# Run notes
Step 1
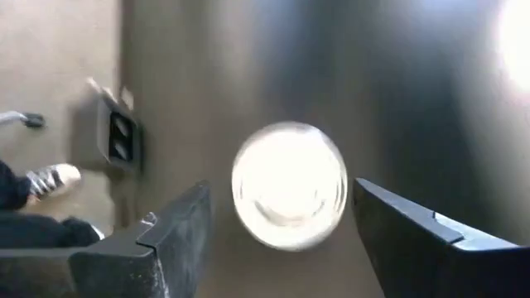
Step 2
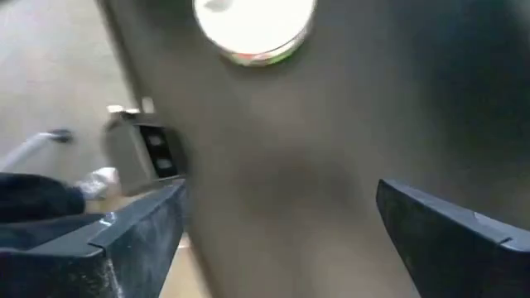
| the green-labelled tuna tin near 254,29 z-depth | 7.9 inches |
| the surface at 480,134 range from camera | 8.0 inches |
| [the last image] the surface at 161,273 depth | 3.3 inches |
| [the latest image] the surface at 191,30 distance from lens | 9.2 inches |
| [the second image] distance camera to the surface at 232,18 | 7.9 inches |
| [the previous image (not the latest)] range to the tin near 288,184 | 7.4 inches |
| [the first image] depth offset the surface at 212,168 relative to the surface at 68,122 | 1.9 inches |
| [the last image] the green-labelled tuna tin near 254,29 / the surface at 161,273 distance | 6.9 inches |
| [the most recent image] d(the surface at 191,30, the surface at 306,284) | 9.3 inches |
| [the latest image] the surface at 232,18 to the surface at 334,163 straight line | 5.4 inches |
